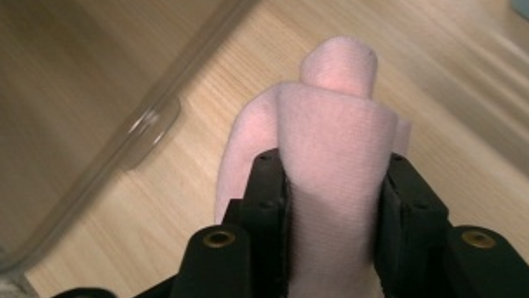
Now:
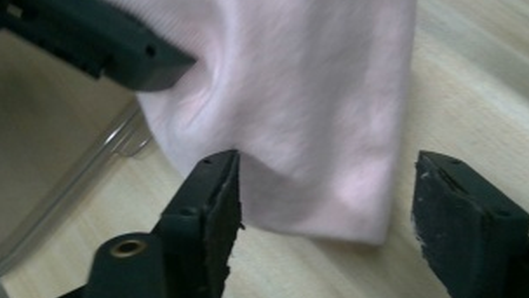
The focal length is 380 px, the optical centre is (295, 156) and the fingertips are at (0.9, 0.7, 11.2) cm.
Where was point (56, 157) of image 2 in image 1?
[63, 167]
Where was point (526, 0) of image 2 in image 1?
[473, 37]
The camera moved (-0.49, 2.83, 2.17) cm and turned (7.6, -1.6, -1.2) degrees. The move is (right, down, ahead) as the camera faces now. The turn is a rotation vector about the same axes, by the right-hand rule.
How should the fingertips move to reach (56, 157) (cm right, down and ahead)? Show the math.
Match in image 1: (63, 167)
Lens distortion: small
Without the rotation = (63, 167) rotated by (-7.6, 1.6, 1.2) degrees = (74, 213)
Shift in y = 213 - 157 = 56 px
Pixels from centre = 213 - 156 = 57 px
Depth = (focal length * move down - pixels from centre * move ahead) / shift = (380 * 2.83 - 57 * 2.17) / 56 = (1075.4 - 123.69) / 56 = 951.71 / 56 = 17.0 cm
Right of the camera: about -10.8 cm
Down from the camera: about 0.1 cm
From the fingertips = (right, down, depth) - fingertips = (-10.8, 0.1, 17.0) - (0.9, 0.7, 11.2) = (-11.7, -0.6, 5.8) cm
If I closed now, would that point be between the fingertips? no
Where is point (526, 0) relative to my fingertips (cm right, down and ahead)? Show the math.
Match in image 1: (473, 37)
Lens distortion: small
Without the rotation = (473, 37) rotated by (-7.6, 1.6, 1.2) degrees = (482, 93)
Shift in y = 93 - 0 = 93 px
Pixels from centre = 93 - 156 = -63 px
Depth = (focal length * move down - pixels from centre * move ahead) / shift = (380 * 2.83 - (-63) * 2.17) / 93 = (1075.4 - (-136.71)) / 93 = 1212.11 / 93 = 13.0 cm
Right of the camera = (x - centre x) * depth / focal length = (526 - 295) * 13.0 / 380 = 7.9 cm
Down from the camera = (y - centre y) * depth / focal length = (0 - 156) * 13.0 / 380 = -5.3 cm
From the fingertips = (right, down, depth) - fingertips = (7.9, -5.3, 13.0) - (0.9, 0.7, 11.2) = (7.0, -6.0, 1.8) cm
If I closed now, would that point be between the fingertips? no
